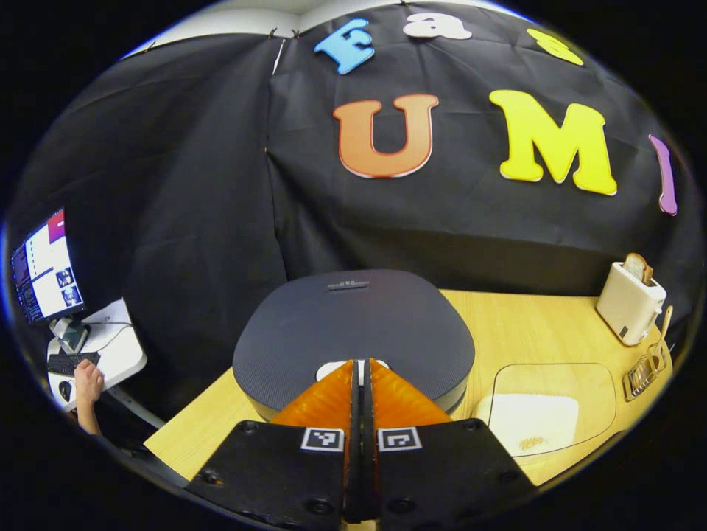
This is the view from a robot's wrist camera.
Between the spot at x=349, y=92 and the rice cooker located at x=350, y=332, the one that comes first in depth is the rice cooker located at x=350, y=332.
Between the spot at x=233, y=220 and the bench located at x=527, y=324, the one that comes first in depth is the bench located at x=527, y=324.
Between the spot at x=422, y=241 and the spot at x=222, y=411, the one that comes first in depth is the spot at x=222, y=411.
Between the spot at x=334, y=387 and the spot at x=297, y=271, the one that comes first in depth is the spot at x=334, y=387.
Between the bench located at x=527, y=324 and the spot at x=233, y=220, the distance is 35 inches.
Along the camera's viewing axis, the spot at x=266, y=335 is 7 inches out.
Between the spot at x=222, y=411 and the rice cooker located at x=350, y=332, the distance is 12 inches.
